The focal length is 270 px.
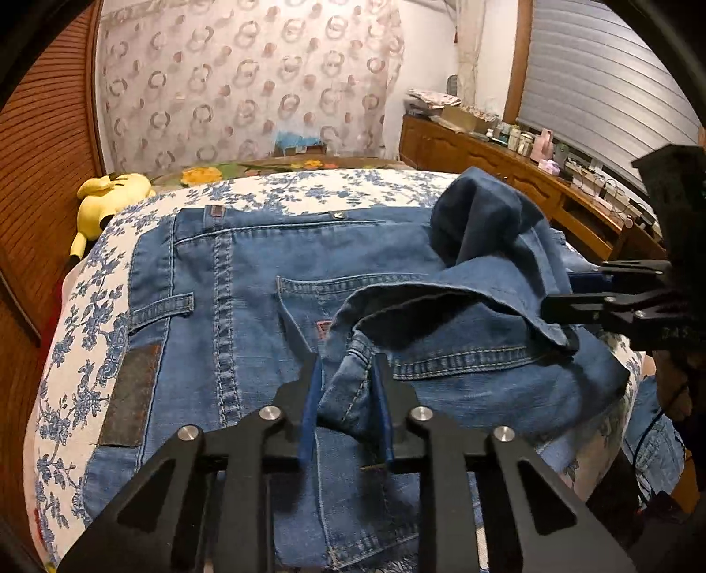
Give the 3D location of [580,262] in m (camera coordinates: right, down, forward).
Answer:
(0.319, -0.047, 0.268)

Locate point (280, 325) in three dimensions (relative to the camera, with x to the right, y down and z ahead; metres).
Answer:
(-0.036, 0.015, 0.145)

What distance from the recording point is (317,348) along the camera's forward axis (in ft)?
0.441

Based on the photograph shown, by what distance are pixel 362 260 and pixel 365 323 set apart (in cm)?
6.6

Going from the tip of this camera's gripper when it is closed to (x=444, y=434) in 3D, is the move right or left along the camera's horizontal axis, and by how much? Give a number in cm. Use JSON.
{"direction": "right", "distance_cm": 2.6}

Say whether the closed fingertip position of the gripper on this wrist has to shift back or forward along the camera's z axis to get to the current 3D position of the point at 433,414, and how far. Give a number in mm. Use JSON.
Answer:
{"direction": "back", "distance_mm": 58}

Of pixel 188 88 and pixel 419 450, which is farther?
pixel 188 88

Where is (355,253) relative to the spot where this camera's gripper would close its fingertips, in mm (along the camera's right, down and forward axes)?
(6, -64, 56)

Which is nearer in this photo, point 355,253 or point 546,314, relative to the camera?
point 546,314

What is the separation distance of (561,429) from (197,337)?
0.707ft

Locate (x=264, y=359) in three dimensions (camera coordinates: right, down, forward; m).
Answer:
(-0.041, 0.031, 0.129)

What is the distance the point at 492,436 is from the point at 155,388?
0.489 feet

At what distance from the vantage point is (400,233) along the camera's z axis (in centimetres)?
20.4

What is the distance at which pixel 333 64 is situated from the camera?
4.717ft

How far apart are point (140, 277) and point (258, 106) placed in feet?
6.377

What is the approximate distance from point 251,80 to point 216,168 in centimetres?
88.1

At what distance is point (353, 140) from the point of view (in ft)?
6.300

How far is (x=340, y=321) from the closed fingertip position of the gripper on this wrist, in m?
0.023

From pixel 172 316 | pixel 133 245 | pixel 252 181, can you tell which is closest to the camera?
pixel 172 316

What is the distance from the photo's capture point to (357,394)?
0.110m

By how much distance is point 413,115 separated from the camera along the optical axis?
1.835 m

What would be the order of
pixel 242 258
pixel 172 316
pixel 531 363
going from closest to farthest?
pixel 531 363, pixel 172 316, pixel 242 258

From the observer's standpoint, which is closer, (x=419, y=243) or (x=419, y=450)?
(x=419, y=450)

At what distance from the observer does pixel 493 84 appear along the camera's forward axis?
1.352 metres

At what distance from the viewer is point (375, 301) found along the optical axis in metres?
0.132

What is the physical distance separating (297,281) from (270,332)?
0.125 feet

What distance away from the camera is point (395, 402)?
81 mm
